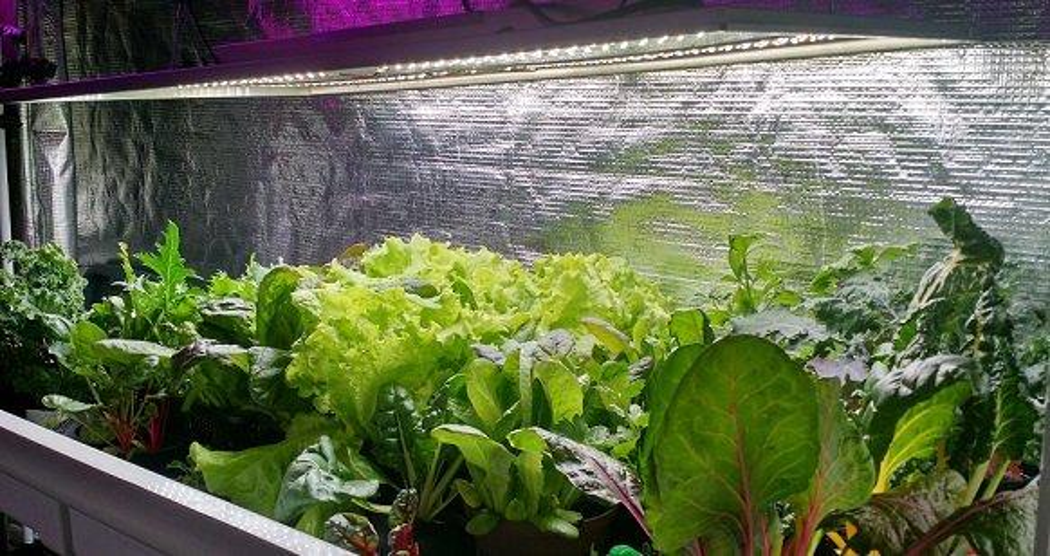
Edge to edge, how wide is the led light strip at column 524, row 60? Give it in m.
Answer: 0.02 m
